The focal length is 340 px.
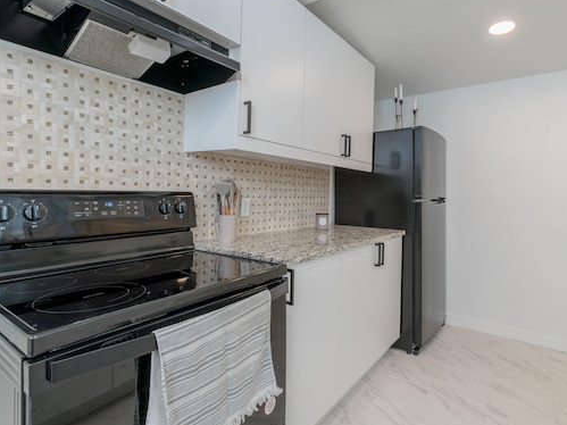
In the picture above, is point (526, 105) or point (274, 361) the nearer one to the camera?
point (274, 361)

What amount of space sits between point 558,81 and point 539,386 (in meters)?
2.16

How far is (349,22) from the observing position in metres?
1.87

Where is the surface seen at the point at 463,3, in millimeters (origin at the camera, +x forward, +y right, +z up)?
(1629, 904, 1048)

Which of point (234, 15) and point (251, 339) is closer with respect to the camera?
point (251, 339)

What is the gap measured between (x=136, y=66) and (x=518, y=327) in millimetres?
3115

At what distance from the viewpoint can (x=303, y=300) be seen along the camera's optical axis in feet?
4.42

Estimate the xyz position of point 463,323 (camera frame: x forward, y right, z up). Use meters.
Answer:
(2.83, 1.57, -0.97)

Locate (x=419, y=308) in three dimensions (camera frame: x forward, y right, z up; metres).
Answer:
(2.27, 0.95, -0.67)

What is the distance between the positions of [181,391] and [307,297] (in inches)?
26.8

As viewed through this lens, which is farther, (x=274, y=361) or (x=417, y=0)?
(x=417, y=0)

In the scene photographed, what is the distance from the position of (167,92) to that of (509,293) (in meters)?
2.85

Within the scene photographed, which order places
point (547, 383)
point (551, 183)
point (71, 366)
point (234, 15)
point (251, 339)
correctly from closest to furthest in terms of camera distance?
point (71, 366) → point (251, 339) → point (234, 15) → point (547, 383) → point (551, 183)

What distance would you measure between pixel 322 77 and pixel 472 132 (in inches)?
66.8

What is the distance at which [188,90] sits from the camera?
4.96 ft

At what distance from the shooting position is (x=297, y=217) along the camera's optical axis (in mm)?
2321

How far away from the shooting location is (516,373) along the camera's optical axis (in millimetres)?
2082

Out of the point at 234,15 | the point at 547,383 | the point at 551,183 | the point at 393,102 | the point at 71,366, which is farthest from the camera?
the point at 393,102

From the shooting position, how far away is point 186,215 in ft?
4.77

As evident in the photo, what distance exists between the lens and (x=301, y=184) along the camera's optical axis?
236 cm

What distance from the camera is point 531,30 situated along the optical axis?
6.02ft

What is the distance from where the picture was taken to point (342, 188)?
8.75ft

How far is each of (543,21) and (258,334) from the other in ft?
7.15
